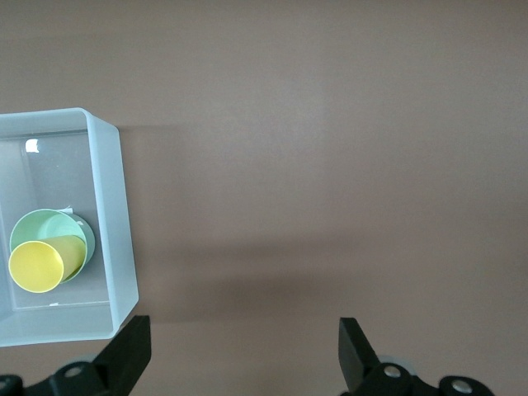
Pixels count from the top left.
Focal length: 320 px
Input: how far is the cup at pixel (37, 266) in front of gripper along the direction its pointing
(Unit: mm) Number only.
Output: 268
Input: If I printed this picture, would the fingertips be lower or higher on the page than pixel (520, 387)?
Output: higher
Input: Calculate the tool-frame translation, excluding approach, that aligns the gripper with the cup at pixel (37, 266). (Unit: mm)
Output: left: 306, down: 50
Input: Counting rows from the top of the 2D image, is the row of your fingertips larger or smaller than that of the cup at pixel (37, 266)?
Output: larger
